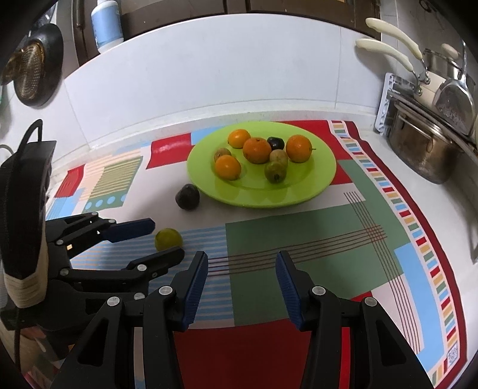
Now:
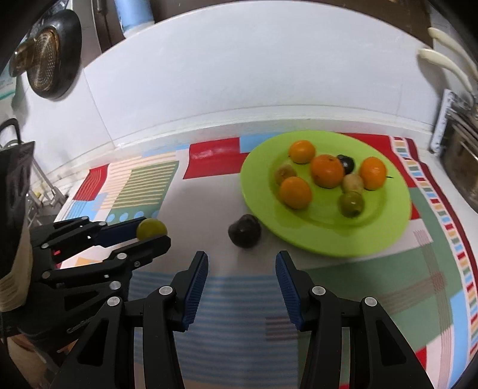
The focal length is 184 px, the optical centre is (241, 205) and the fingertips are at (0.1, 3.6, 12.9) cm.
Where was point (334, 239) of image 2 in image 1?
[262, 198]
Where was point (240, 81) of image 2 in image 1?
[191, 86]
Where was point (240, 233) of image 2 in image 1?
[182, 198]
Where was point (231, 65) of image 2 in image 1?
[183, 74]
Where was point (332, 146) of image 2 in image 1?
[266, 132]
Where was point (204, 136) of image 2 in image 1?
[163, 133]
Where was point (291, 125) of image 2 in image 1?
[234, 119]
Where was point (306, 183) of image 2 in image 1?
[235, 159]
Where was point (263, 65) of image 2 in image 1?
[209, 72]
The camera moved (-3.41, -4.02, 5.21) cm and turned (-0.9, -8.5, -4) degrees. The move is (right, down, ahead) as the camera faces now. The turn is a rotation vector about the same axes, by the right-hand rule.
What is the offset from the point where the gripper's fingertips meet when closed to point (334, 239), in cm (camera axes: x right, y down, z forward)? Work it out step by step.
Match in image 1: (262, 198)
Lens distortion: too large to triangulate
Estimated depth ~ 14.6 cm
Right of the camera ~ 8.2 cm
Down from the camera ~ 3.0 cm
Offset = (right, down, depth) - fingertips = (8.2, 3.0, 14.6) - (0.1, 3.6, 12.9) = (8.1, -0.6, 1.7) cm
Would closing now pinch that exact spot? no
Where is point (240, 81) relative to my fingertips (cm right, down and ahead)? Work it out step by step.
Match in image 1: (191, 86)
Lens distortion: too large to triangulate
Estimated depth ~ 23.1 cm
Right of the camera ~ -0.3 cm
Down from the camera ~ -18.5 cm
Offset = (right, down, depth) - fingertips = (-0.3, -18.5, 23.1) - (0.1, 3.6, 12.9) = (-0.4, -22.1, 10.2) cm
Would closing now pinch that exact spot? no
